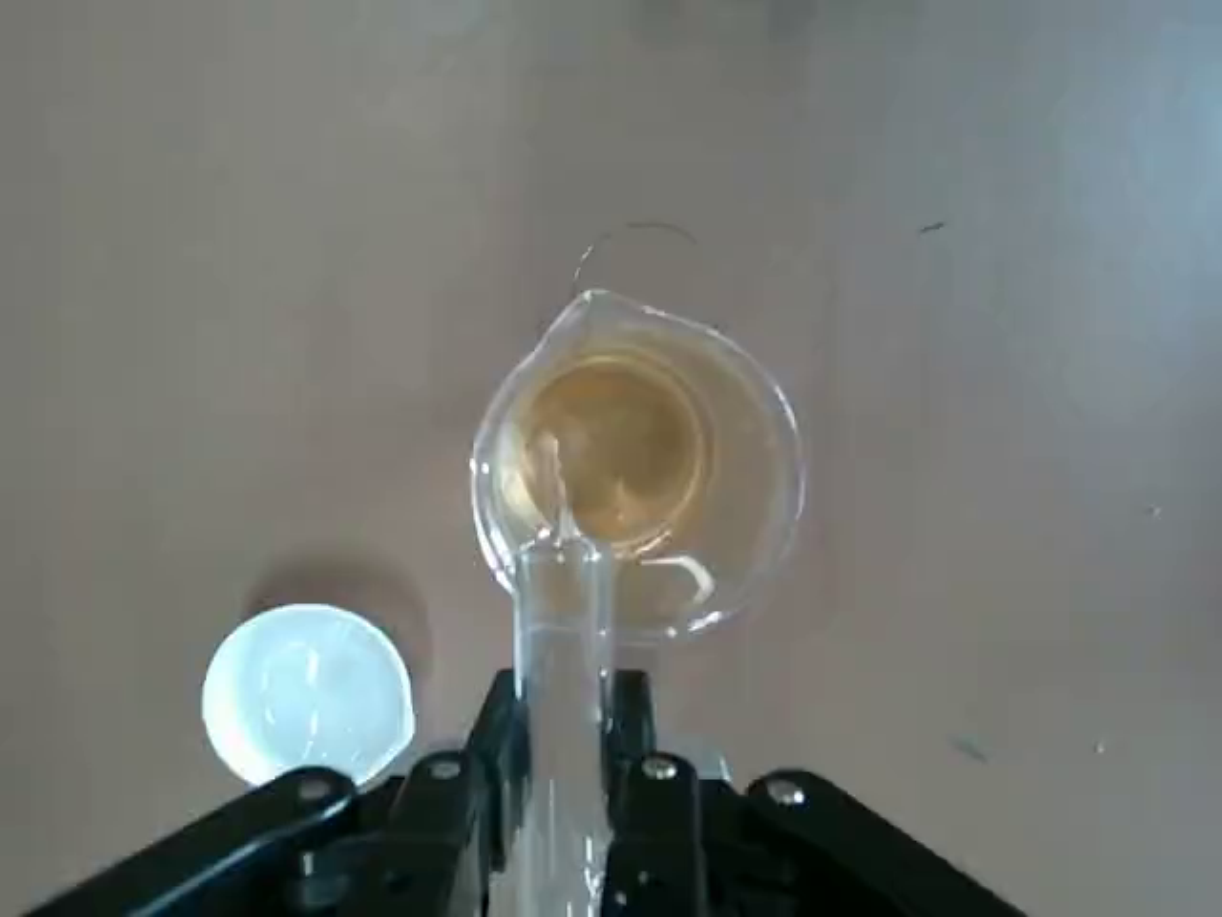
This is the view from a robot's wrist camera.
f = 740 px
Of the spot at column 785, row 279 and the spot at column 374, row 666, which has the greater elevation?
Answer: The spot at column 374, row 666
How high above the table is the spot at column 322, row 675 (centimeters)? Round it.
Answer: 2 cm
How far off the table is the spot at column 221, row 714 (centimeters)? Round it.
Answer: 2 cm
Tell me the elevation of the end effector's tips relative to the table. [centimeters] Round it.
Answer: 12 cm
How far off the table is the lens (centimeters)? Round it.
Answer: 26 cm
